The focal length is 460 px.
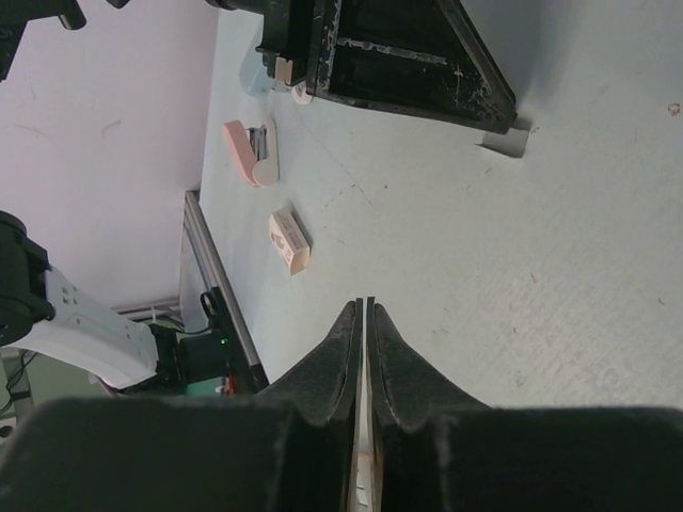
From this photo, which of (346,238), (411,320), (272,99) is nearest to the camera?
(411,320)

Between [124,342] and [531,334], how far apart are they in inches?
17.28

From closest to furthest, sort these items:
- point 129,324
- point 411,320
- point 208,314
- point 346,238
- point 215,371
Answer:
1. point 411,320
2. point 346,238
3. point 129,324
4. point 215,371
5. point 208,314

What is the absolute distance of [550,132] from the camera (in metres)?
0.192

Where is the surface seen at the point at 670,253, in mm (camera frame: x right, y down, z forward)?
(117, -1, 155)

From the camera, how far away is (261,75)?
1.110 ft

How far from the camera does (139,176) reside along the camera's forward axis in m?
0.758

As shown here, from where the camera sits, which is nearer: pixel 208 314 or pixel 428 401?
pixel 428 401

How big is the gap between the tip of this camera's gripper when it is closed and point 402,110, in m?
0.090

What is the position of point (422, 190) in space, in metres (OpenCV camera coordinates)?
(0.048, -0.039, 0.269)

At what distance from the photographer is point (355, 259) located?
34.4cm

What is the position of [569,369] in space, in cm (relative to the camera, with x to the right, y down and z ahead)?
(10.0, 5.0, 19.6)

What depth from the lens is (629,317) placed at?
0.560 feet

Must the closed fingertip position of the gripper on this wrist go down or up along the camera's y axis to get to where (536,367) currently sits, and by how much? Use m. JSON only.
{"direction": "down", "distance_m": 0.036}

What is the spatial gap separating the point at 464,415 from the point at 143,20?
27.54 inches

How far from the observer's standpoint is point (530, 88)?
0.198 metres

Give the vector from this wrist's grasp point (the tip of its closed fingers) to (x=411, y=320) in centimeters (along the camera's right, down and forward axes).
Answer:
(3.8, 2.4, 14.4)

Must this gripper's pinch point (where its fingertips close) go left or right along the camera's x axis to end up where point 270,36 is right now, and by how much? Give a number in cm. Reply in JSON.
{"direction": "left", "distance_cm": 3.4}

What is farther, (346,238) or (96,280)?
(96,280)

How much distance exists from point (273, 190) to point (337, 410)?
1.367 feet

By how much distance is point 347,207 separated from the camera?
348mm

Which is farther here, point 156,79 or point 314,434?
point 156,79

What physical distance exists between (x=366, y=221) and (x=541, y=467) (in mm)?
299

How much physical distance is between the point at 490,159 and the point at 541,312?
7.7 cm

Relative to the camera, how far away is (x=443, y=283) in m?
0.262

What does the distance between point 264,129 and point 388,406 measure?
1.363ft

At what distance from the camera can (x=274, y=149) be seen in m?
0.447
